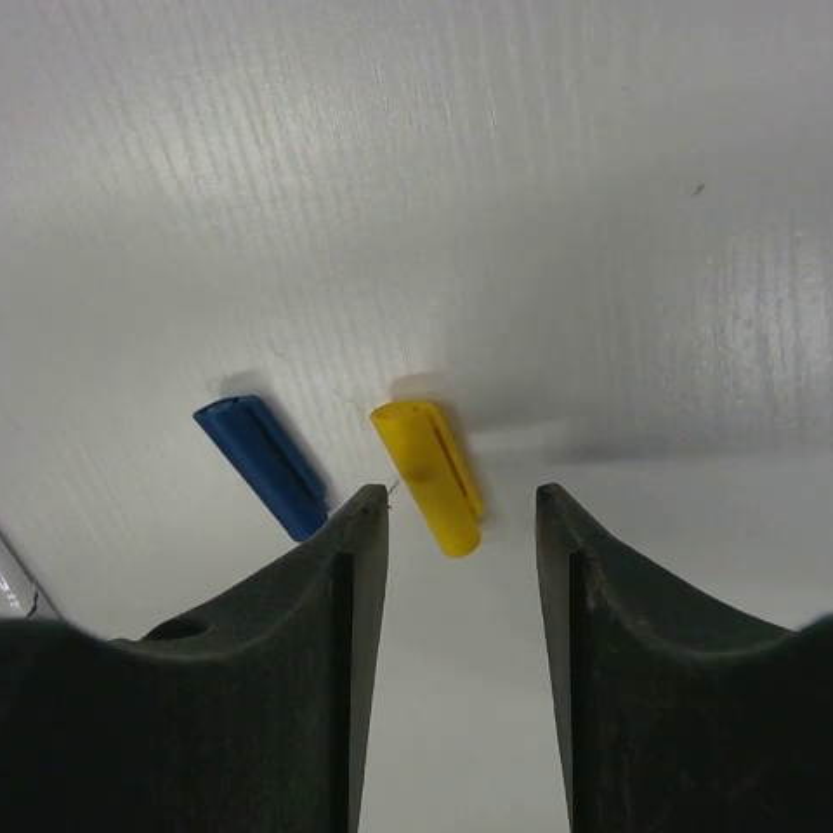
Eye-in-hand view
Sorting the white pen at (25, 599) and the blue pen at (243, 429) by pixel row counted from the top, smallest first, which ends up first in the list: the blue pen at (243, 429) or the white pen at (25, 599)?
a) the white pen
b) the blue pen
b)
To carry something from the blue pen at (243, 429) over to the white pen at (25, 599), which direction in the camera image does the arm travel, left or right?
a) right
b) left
b)
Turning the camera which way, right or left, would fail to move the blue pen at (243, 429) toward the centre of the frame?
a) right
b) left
a)
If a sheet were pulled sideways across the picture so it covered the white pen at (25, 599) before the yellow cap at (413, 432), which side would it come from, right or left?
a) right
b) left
b)
